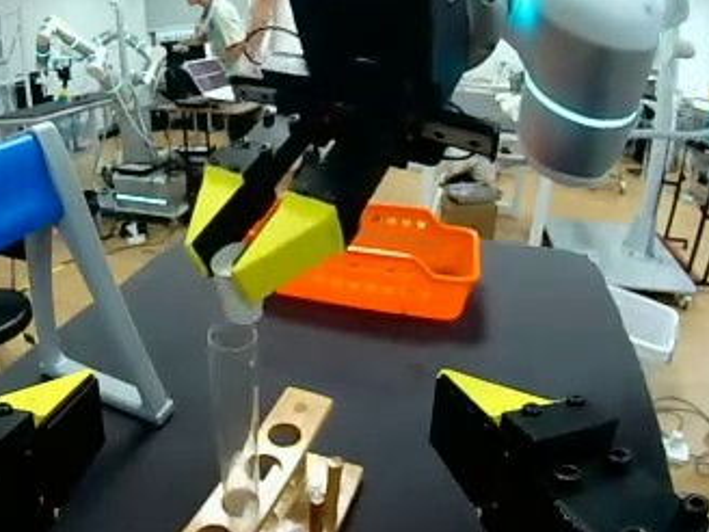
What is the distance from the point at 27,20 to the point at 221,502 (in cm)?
556.7

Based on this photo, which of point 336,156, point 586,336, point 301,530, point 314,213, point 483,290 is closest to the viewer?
point 314,213

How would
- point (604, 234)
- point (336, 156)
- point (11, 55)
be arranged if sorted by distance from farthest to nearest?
point (11, 55) → point (604, 234) → point (336, 156)

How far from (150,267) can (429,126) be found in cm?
56.5

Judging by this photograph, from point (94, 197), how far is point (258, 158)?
105.85 inches

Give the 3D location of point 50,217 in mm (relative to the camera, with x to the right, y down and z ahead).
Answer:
(-220, -31, 281)

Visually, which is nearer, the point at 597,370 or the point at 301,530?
the point at 301,530

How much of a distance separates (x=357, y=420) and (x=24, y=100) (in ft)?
17.161

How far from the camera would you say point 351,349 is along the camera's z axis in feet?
1.653

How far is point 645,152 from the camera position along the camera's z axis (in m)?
4.006

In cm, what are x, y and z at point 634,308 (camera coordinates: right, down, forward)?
(108.6, 19.1, 152.7)

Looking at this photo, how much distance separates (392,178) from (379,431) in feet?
10.904

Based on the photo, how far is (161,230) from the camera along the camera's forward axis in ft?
8.471

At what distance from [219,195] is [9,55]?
528.5 centimetres

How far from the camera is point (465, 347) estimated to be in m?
0.512

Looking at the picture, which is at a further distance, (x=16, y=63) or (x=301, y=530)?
(x=16, y=63)

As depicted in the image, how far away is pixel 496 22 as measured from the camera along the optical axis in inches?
9.21

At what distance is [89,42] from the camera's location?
83.98 inches

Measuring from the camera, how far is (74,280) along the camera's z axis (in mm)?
1996

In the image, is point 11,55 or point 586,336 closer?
point 586,336

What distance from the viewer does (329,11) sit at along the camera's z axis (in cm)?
18.0

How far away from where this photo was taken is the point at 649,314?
1.483m

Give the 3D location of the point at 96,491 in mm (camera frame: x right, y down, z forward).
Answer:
(-199, 196, 302)
